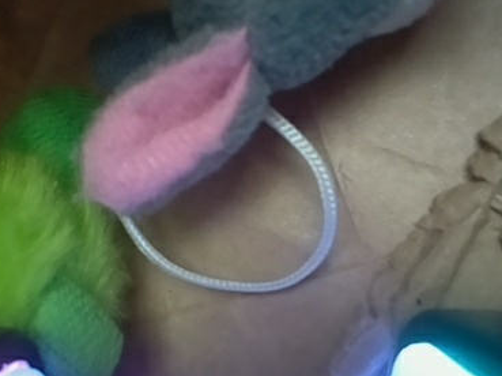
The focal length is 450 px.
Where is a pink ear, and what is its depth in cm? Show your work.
Pixel: (169, 123)
Edges: (145, 80), (199, 164)
Size in pixels = sqrt((199 - 145)^2 + (164 - 80)^2) = 100 px
True size: about 1.5 cm
Distance from the camera = focal length * true size / size in pixels = 450 * 1.5 / 100 = 6.8 cm
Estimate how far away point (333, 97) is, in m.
0.082
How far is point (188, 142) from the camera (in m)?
0.066
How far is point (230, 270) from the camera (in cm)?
8.5
